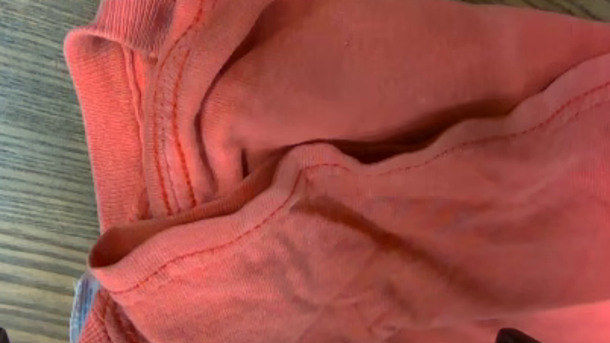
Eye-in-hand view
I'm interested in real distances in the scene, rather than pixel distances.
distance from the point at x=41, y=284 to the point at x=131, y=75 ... 80 millimetres.
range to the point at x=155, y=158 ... 129 millimetres.
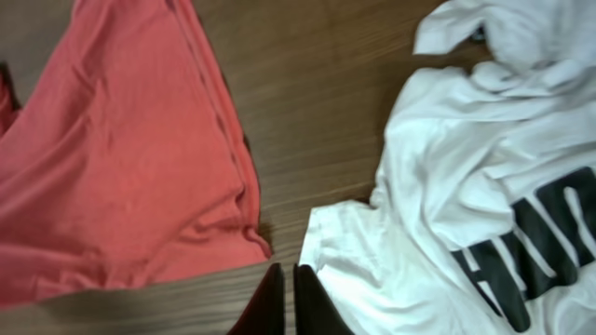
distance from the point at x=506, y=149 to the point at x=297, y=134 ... 196 millimetres.
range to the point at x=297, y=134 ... 334 millimetres.
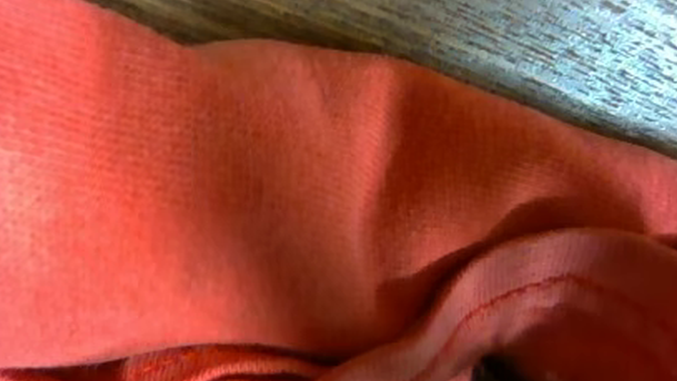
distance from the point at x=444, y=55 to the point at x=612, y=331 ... 51 millimetres.
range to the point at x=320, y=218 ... 72 millimetres.
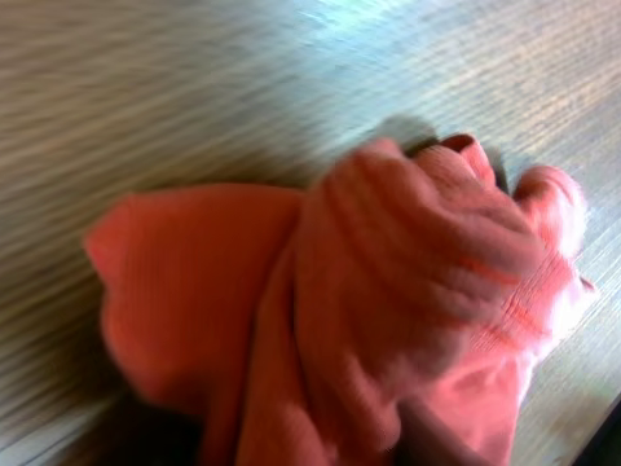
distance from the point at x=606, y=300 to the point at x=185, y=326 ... 291 millimetres.
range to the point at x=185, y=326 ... 75 millimetres.
